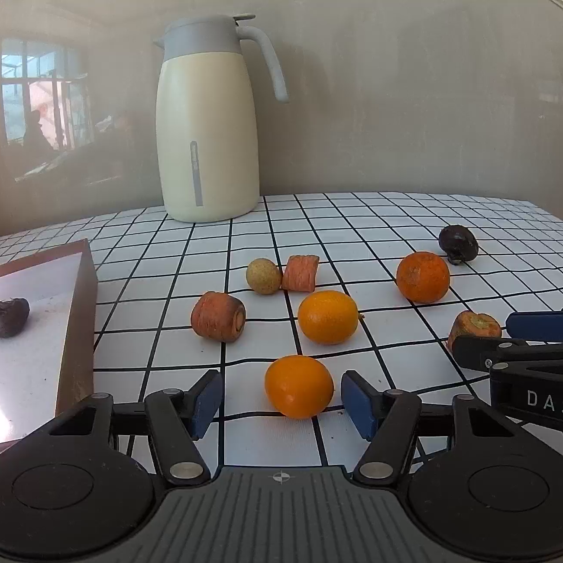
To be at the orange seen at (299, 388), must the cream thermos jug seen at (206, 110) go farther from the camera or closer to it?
closer
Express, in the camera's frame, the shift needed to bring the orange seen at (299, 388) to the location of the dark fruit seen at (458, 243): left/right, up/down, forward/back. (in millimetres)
159 millimeters right, 93 millimeters up, 129 millimeters forward
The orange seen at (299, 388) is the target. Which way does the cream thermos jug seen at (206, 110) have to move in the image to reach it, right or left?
right
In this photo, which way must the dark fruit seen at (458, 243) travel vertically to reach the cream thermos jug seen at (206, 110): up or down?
up
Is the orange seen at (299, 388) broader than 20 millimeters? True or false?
true
